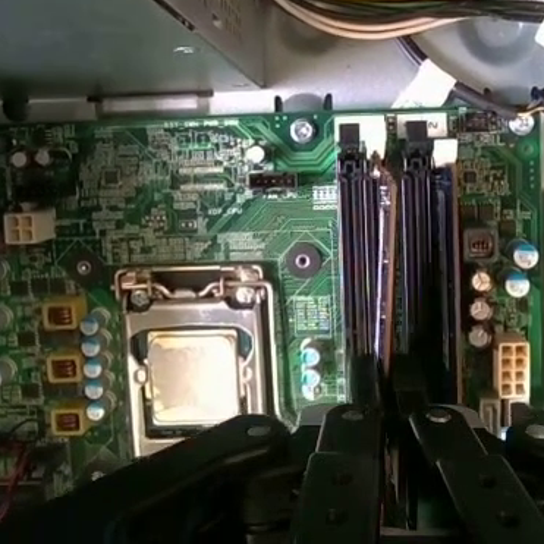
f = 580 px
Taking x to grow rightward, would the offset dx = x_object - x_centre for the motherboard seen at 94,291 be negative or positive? negative
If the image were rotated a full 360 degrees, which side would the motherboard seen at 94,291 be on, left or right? left
